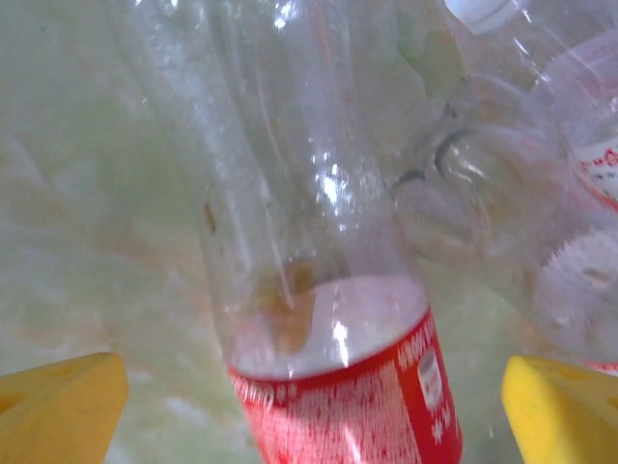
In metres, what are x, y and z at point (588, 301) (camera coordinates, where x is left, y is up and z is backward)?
(-0.113, -0.028, -0.151)

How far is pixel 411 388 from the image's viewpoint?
9.0cm

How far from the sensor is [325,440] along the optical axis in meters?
0.086

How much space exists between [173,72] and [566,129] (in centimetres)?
14.1

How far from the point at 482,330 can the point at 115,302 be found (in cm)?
15.9

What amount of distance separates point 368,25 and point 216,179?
0.284 feet

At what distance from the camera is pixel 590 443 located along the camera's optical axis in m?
0.066

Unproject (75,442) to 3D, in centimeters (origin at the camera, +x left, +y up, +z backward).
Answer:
(4.7, -4.3, -7.6)

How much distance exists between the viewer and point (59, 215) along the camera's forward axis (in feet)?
0.379

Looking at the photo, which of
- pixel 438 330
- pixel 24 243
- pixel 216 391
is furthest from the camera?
pixel 438 330

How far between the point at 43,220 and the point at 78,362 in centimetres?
5.3

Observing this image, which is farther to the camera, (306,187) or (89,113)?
(306,187)

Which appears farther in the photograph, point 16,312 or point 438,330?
point 438,330

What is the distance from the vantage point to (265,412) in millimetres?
86

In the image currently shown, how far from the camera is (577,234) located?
14.5 centimetres

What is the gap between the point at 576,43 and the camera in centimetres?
12.7

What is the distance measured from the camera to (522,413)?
0.086 metres
